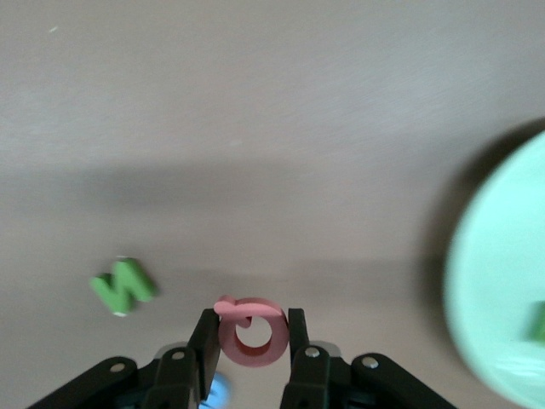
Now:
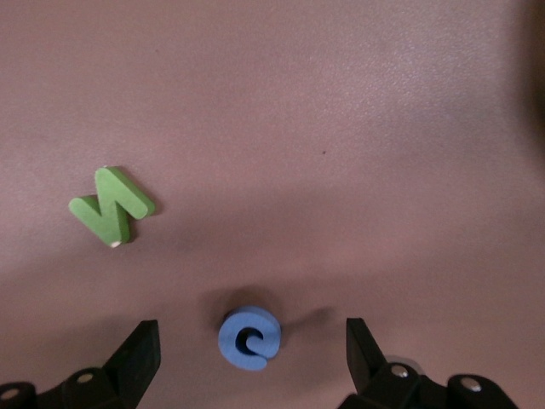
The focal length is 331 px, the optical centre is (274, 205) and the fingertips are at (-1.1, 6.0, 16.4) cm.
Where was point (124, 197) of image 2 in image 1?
[132, 284]
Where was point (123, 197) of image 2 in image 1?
[132, 284]
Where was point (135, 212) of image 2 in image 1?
[138, 296]
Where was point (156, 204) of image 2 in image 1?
[153, 291]
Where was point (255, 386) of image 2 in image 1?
out of view
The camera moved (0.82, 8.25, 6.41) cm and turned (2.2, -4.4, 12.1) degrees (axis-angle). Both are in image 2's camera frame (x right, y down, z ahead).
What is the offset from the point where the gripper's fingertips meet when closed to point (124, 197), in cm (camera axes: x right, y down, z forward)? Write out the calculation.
In image 1: (132, 284)
Lens distortion: small
With the camera's turn undone = (132, 284) rotated by (-2.2, 4.4, -12.1) degrees = (180, 320)
Disparity in y = 320 - 197 = 123 px
Pixels from centre = 320 - 205 = 115 px
Depth = (focal length × move down - pixels from centre × move ahead) / disparity = (331 × 8.25 - 115 × 6.41) / 123 = (2730.75 - 737.15) / 123 = 1993.6 / 123 = 16.2 cm
Right of the camera = (x - centre x) × depth / focal length = (124 - 274) × 16.2 / 331 = -7.3 cm
Down from the camera = (y - centre y) × depth / focal length = (197 - 205) × 16.2 / 331 = -0.4 cm
From the fingertips = (right, down, depth) - fingertips = (-7.3, -0.4, 16.2) - (-1.1, 6.0, 16.4) = (-6.2, -6.4, -0.2) cm
Would the fingertips close on that exact spot? no
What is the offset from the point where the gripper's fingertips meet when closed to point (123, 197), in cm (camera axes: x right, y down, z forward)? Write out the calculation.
In image 1: (132, 284)
Lens distortion: small
With the camera's turn undone = (132, 284) rotated by (-2.2, 4.4, -12.1) degrees = (180, 320)
Disparity in y = 320 - 197 = 123 px
Pixels from centre = 320 - 205 = 115 px
Depth = (focal length × move down - pixels from centre × move ahead) / disparity = (331 × 8.25 - 115 × 6.41) / 123 = (2730.75 - 737.15) / 123 = 1993.6 / 123 = 16.2 cm
Right of the camera = (x - centre x) × depth / focal length = (123 - 274) × 16.2 / 331 = -7.4 cm
Down from the camera = (y - centre y) × depth / focal length = (197 - 205) × 16.2 / 331 = -0.4 cm
From the fingertips = (right, down, depth) - fingertips = (-7.4, -0.4, 16.2) - (-1.1, 6.0, 16.4) = (-6.3, -6.4, -0.2) cm
Would the fingertips close on that exact spot? no
